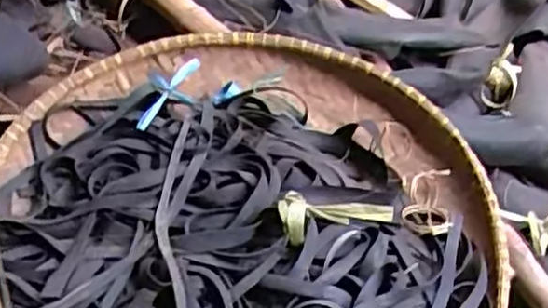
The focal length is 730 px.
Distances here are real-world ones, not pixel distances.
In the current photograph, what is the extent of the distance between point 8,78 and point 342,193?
416mm

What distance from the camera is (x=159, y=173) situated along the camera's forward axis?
0.782 m

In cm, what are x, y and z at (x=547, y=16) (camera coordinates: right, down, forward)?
(42.6, -21.6, 111.5)

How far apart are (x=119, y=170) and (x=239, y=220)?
0.147 meters

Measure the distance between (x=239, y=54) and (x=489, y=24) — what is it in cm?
45.2

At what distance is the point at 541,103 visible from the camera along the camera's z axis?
914 mm

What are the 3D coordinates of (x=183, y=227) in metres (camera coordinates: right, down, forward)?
(-0.091, 0.074, 0.747)

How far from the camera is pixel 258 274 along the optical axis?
2.356ft

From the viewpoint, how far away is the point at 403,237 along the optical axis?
757 mm

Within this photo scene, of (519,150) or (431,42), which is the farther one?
(431,42)

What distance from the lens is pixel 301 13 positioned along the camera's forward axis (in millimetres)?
1000

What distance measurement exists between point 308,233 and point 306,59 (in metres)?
0.262

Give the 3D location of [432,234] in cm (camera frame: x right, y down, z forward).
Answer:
(16.8, 8.6, 76.0)

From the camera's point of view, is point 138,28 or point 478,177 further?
point 138,28

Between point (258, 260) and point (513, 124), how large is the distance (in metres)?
0.375

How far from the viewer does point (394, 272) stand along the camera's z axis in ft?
2.319

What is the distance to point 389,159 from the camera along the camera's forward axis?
86.9 centimetres

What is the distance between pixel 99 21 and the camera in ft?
3.361

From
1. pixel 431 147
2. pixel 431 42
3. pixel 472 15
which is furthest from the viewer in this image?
pixel 472 15

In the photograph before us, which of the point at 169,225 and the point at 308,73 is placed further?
the point at 308,73

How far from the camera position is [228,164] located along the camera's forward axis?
0.796m

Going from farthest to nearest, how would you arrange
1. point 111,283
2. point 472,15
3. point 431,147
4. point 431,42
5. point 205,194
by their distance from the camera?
1. point 472,15
2. point 431,42
3. point 431,147
4. point 205,194
5. point 111,283

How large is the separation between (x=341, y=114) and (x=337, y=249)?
224mm
